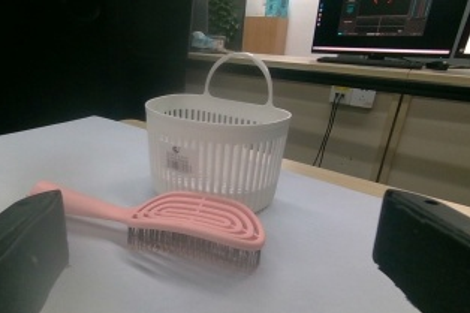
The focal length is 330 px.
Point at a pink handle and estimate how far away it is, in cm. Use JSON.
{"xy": [84, 205], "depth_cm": 29.9}
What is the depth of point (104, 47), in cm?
161.2
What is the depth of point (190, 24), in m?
1.349
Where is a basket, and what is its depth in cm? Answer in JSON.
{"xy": [216, 138], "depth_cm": 29.4}
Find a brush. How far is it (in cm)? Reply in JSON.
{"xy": [192, 225], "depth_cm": 25.1}
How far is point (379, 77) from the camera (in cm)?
124.9
